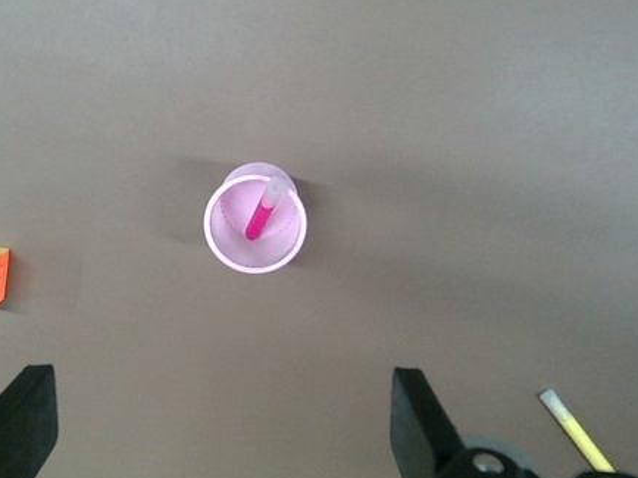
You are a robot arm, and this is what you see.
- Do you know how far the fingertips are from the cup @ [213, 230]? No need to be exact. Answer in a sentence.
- I estimate 36 centimetres.
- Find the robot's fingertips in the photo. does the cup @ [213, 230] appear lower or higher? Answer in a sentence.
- The cup @ [213, 230] is higher in the photo.
